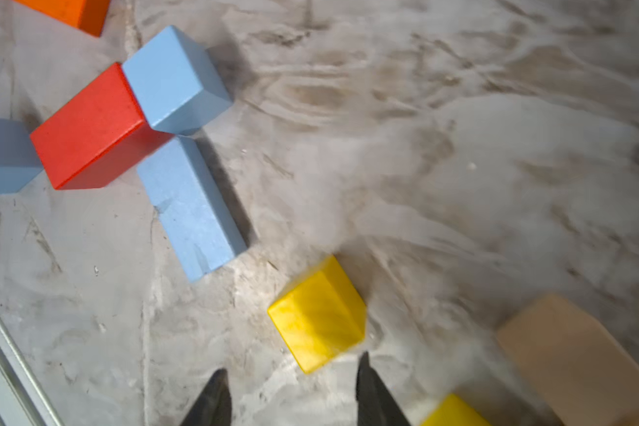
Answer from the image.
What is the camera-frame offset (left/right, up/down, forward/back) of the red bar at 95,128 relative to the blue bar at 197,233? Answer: 4.4cm left, 4.5cm up, 0.7cm back
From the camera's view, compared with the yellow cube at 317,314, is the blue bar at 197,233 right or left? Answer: left
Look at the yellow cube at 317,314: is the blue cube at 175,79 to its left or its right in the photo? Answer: left
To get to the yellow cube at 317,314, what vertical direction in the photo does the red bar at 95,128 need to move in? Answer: down
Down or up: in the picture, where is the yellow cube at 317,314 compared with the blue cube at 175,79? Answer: down
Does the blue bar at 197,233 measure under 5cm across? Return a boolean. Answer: true
